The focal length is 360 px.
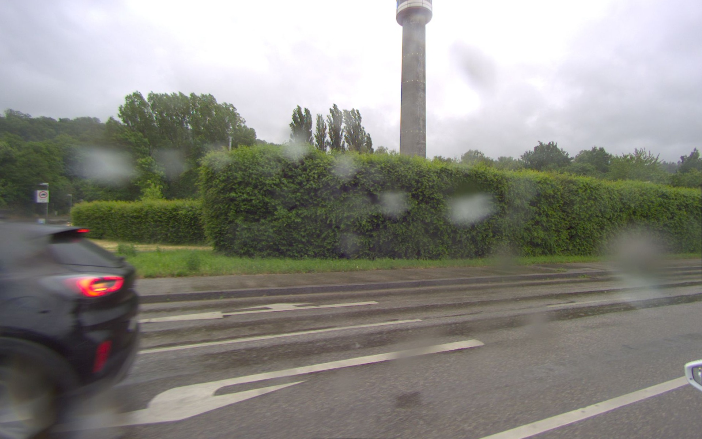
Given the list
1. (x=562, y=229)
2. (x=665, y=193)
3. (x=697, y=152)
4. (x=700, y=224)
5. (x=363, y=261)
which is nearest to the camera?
(x=363, y=261)

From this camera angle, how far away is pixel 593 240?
18.2 meters

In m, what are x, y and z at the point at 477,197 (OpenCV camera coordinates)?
(5.04, -0.96, 14.69)

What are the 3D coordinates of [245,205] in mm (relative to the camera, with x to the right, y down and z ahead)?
(-3835, -589, 12795)

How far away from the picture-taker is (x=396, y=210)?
13.5m

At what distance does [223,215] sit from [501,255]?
11298 millimetres

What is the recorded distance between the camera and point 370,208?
13.3 m

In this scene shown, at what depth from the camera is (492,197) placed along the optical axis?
50.3 ft

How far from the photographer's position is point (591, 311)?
17938mm

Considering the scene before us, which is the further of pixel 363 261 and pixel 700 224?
pixel 700 224

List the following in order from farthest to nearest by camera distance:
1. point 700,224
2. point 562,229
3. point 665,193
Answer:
point 700,224
point 665,193
point 562,229

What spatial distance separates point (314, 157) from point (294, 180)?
1459 millimetres

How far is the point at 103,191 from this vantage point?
245ft

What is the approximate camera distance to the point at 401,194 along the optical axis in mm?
13562

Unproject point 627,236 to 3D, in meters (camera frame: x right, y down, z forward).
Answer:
(14.99, 0.78, 19.71)

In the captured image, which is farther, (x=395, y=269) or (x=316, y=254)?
(x=316, y=254)

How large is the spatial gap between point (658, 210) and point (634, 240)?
2.69 meters

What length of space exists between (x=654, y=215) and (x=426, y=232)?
16.0 meters

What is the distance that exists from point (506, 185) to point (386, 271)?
25.5 feet

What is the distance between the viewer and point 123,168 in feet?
253

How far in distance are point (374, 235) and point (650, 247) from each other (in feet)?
59.4

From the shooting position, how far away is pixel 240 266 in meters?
10.0

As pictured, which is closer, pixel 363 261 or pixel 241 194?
pixel 363 261
